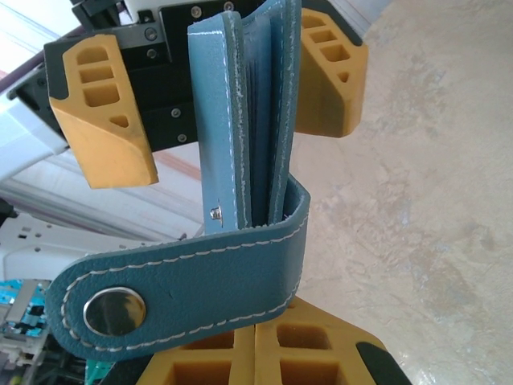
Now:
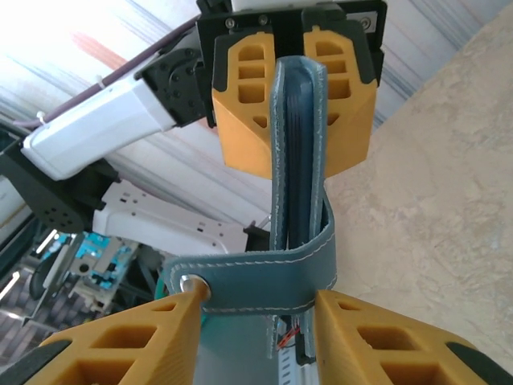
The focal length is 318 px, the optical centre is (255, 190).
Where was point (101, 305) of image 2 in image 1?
[31, 357]
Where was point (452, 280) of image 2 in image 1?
[375, 260]
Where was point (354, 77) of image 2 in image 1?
moved
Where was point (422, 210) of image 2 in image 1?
[342, 198]
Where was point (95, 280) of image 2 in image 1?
[19, 330]
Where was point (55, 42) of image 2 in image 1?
out of view
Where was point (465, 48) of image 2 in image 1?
hidden
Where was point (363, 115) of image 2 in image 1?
moved
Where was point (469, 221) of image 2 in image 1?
[382, 202]
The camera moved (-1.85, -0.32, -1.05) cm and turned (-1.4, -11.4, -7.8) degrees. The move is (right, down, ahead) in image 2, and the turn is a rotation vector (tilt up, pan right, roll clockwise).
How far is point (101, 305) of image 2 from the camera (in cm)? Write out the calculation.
Match in image 1: (31, 357)
Lens distortion: small
With the camera's turn undone = (31, 357) rotated by (1.4, 11.4, 7.8) degrees = (100, 305)
Parallax in x = 100 - 101 = -1 px, too small to triangulate
Estimated depth: about 302.3 cm
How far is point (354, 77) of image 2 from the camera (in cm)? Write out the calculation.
Match in image 1: it moved, so can't triangulate
Estimated depth: about 11.9 cm
